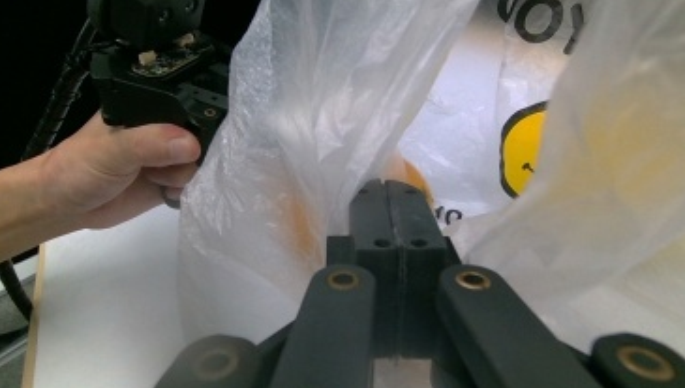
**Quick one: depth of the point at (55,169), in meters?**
Its depth is about 0.244m.

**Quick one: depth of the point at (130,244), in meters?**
Its depth is about 0.367m.

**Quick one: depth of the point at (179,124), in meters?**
Its depth is about 0.211m.

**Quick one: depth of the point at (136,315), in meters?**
Its depth is about 0.306m.

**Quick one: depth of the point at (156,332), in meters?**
Its depth is about 0.289m.

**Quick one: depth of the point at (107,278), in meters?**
Its depth is about 0.343m.

